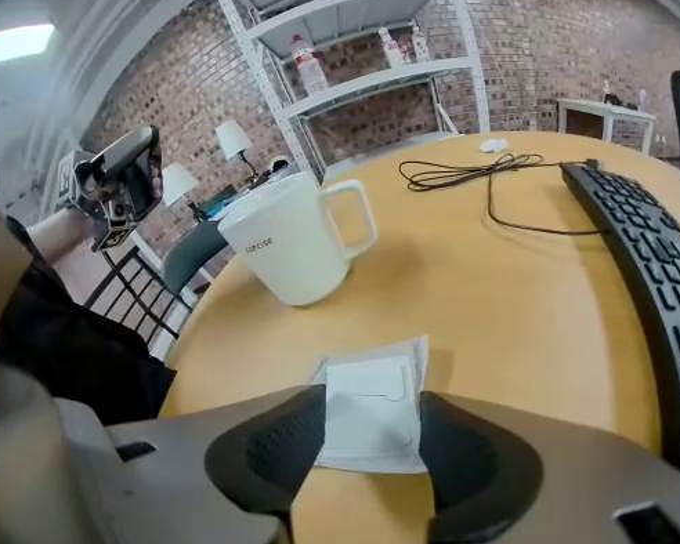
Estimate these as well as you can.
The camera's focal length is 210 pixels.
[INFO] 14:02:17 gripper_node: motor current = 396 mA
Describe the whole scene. A gripper reaches over a round wooden table, with a small flat packet between its jaws and a mug and a keyboard nearby. Behind the table are a brick wall, metal shelves holding some bottles, and a couple of lamps. On the left, a person's arm is next to another handheld device.
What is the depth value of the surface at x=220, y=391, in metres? Roughly 0.168 meters.
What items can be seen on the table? A mug, a small packet, a keyboard with its cable, and a small white object
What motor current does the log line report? 396 mA
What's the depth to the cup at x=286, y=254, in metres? Roughly 0.161 meters.
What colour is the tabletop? Light orange-brown
